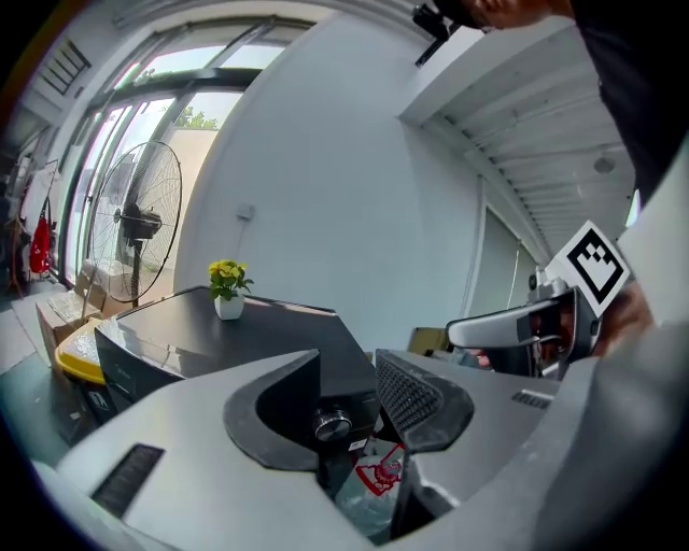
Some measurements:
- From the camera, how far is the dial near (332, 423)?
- 20 cm.
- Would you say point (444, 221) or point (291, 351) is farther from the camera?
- Point (444, 221).
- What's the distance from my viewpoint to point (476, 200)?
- 138 cm.
